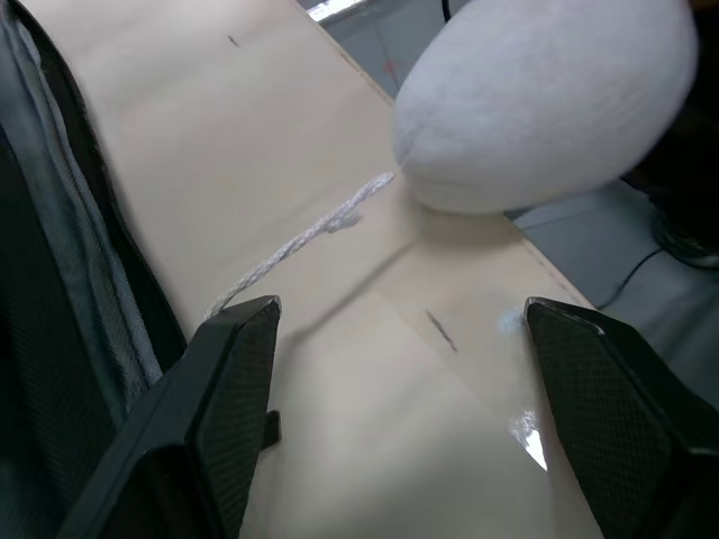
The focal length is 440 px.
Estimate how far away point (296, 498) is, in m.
0.096
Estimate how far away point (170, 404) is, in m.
0.062
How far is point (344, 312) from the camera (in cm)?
11.7
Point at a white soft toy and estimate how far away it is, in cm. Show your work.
Location: (535, 100)
Edge pixels: (396, 106), (680, 106)
Size in pixels = 680 − 396 = 284 px
Physical size ≈ 6.5 cm
Distance = focal length × physical size ÷ size in pixels = 440 × 6.5 ÷ 284 = 10.1 cm
